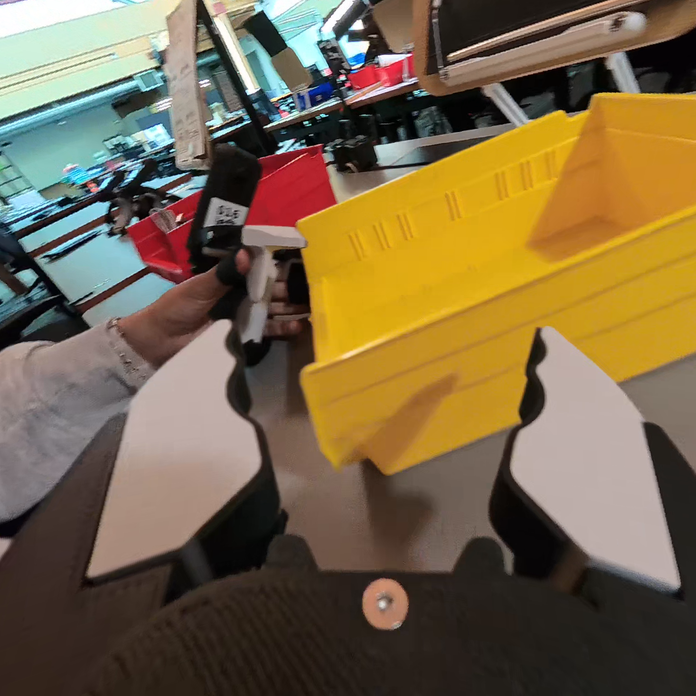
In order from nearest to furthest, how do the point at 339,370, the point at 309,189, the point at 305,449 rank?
the point at 339,370, the point at 305,449, the point at 309,189

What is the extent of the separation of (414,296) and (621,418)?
0.928ft

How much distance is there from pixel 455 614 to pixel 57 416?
0.431m

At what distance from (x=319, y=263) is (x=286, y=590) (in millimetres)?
309

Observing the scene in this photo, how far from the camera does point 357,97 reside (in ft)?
7.763

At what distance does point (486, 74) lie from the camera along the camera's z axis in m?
0.407

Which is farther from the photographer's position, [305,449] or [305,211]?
[305,211]

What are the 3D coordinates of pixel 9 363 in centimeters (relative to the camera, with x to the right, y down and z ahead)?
(-30.7, 1.2, 38.8)

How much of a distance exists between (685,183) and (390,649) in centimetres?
33.3

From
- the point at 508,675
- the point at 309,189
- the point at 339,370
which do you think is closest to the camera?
the point at 508,675

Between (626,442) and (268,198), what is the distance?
522mm

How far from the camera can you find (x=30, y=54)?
16.102 feet

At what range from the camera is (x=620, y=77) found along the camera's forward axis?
1.182 ft

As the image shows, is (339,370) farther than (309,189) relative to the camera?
No

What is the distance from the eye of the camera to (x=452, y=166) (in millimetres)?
311

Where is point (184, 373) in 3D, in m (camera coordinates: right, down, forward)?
(-0.041, 0.006, 0.103)

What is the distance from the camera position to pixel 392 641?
48 millimetres

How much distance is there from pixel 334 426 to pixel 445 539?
79 mm

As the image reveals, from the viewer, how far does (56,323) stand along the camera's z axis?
3.906 ft

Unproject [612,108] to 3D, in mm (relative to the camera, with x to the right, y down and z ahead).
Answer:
(213, -194, 281)

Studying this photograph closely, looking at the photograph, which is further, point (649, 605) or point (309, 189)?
point (309, 189)

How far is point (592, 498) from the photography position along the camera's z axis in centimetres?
6.5

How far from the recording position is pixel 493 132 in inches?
27.17
